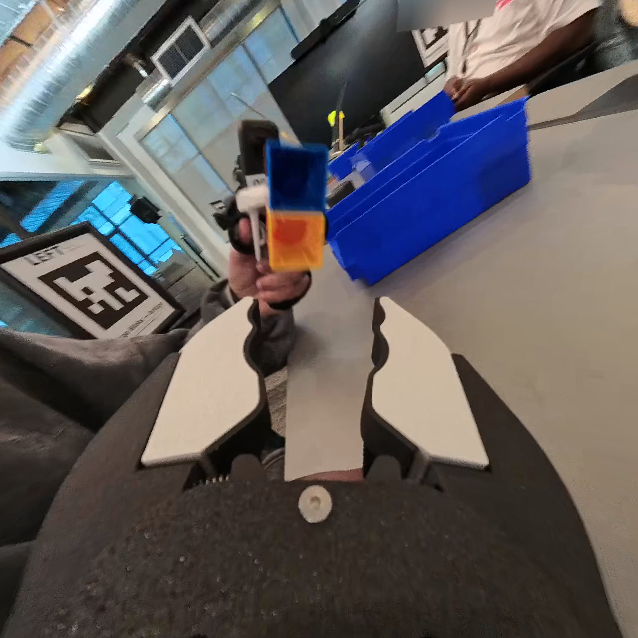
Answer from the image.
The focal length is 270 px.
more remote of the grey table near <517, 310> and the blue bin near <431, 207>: the blue bin
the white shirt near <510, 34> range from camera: 0.94 m
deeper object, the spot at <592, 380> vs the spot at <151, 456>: the spot at <592, 380>
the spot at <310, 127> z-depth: 3.42 m
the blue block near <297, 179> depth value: 0.15 m
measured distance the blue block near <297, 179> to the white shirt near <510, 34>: 1.39 m
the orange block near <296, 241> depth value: 0.16 m
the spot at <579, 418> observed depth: 0.15 m
